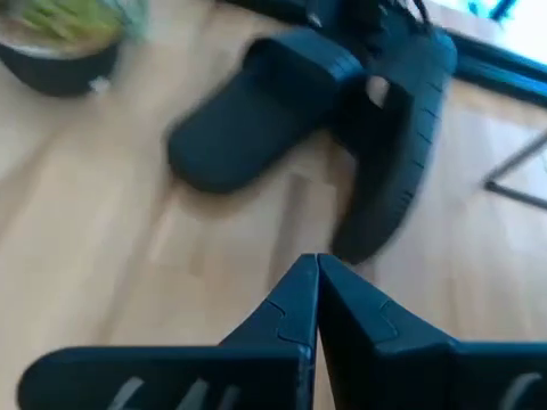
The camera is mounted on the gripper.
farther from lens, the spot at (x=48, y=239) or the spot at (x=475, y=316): the spot at (x=475, y=316)
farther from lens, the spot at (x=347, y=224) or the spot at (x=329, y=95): the spot at (x=329, y=95)
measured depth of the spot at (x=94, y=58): 27.9 centimetres
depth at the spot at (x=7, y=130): 29.2 centimetres
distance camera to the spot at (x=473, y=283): 31.7 centimetres
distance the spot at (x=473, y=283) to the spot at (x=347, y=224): 13.7 centimetres
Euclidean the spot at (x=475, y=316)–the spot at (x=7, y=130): 40.7 centimetres
